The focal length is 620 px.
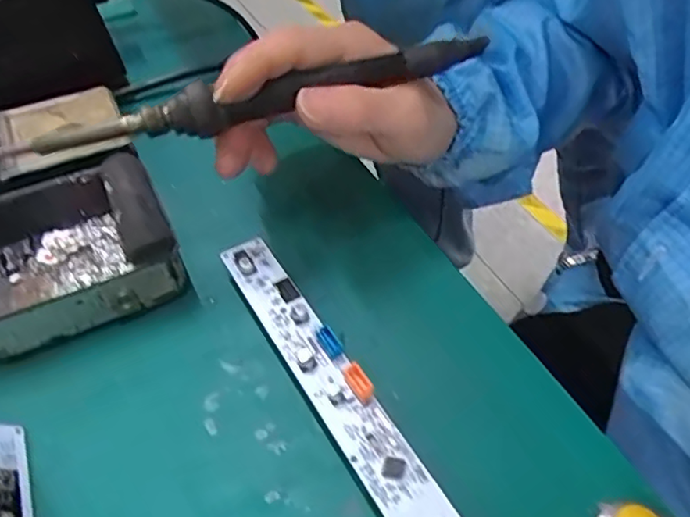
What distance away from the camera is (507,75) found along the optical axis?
33.0 centimetres

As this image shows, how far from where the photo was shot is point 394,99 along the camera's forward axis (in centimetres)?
27.5

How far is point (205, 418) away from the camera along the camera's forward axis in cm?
24.8

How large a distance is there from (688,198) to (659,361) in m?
0.127

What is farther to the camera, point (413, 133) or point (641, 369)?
point (641, 369)

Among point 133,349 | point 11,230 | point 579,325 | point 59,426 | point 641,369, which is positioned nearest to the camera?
point 59,426

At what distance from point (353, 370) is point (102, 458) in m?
0.099

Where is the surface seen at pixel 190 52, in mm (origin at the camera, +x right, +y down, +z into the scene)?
(-117, -157, 478)

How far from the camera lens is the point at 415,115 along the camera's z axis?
11.04 inches

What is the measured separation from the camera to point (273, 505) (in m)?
0.222

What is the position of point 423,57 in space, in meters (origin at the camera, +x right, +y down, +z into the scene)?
(0.036, -0.093, 0.282)

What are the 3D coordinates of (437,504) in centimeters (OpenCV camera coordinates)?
(3.2, 8.4, 20.8)

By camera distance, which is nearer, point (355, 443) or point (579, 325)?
point (355, 443)

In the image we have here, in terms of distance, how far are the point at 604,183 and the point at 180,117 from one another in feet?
2.645

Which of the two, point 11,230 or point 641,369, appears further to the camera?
point 641,369

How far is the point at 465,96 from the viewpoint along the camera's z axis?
0.321 metres

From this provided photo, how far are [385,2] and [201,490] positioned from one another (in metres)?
0.427

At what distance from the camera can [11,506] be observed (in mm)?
220

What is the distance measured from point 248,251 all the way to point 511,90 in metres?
0.165

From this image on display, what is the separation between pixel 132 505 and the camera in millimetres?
225

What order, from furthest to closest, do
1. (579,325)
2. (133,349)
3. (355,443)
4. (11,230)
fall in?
(579,325), (11,230), (133,349), (355,443)

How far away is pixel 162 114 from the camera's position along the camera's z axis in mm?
259

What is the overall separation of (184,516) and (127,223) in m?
0.130
